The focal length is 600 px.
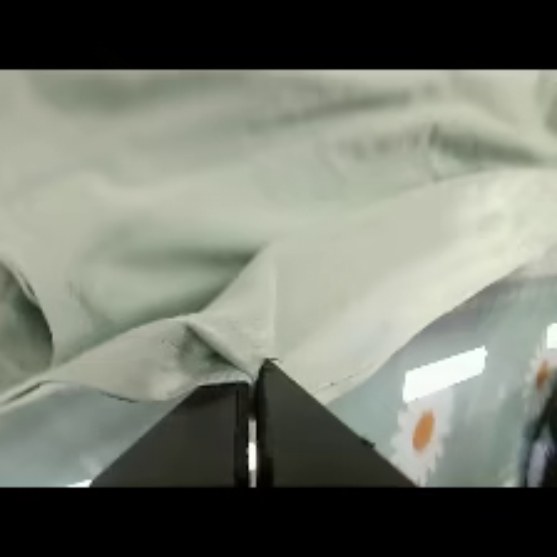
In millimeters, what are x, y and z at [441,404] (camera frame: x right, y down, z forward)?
(169, 108, 555)

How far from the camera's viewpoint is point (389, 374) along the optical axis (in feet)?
1.575

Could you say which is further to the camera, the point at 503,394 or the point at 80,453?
the point at 503,394

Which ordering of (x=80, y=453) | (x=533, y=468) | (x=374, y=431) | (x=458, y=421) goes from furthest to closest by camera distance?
(x=533, y=468) > (x=458, y=421) > (x=374, y=431) > (x=80, y=453)

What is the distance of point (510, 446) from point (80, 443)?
58.4 cm

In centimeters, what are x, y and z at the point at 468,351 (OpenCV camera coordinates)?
(20.3, 6.2, 57.9)

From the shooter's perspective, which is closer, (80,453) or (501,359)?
(80,453)

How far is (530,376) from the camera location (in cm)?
70.9

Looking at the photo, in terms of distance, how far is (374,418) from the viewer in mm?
476

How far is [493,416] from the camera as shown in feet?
2.138

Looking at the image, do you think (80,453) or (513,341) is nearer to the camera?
(80,453)

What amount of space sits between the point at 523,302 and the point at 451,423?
0.172 metres

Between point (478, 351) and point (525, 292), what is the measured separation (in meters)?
0.111

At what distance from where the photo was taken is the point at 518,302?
0.644m

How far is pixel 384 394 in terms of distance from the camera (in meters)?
0.479

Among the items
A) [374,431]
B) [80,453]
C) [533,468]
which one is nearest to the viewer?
[80,453]

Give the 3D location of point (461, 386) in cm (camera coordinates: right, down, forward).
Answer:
(19.5, 9.6, 57.8)

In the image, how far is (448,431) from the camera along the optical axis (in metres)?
0.578

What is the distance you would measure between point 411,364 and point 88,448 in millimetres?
300

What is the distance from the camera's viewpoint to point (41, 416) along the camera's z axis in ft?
0.886

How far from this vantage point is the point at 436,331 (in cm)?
52.5

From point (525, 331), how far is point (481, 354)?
11.0cm

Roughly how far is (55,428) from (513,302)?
20.21 inches
